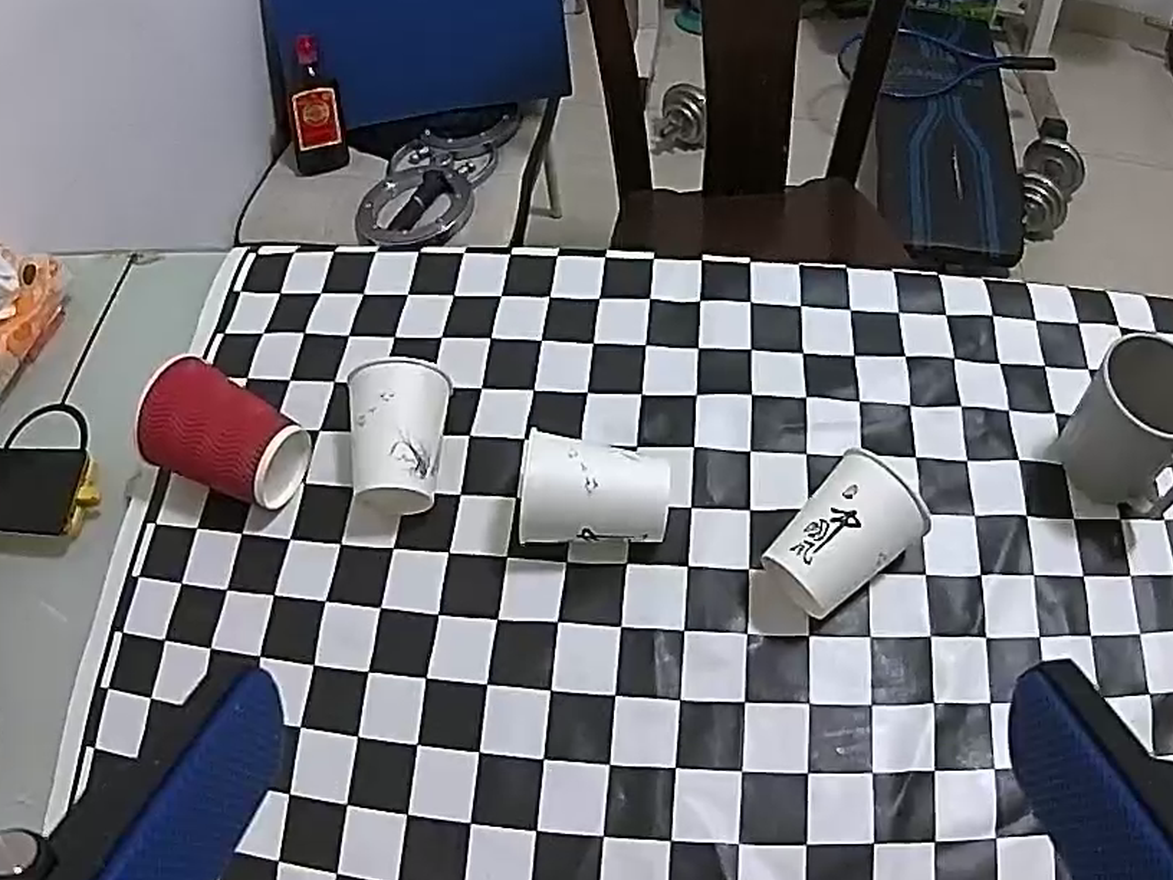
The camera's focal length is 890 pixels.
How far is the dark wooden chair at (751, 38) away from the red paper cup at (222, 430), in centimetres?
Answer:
80.5 cm
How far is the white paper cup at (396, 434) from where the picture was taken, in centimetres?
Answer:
54.8 cm
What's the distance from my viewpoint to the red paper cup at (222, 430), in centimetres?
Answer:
53.8 cm
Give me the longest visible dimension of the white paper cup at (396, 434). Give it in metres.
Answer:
0.103 m
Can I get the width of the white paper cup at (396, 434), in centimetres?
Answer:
6.0 cm
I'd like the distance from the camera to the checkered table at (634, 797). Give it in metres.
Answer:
0.472 m
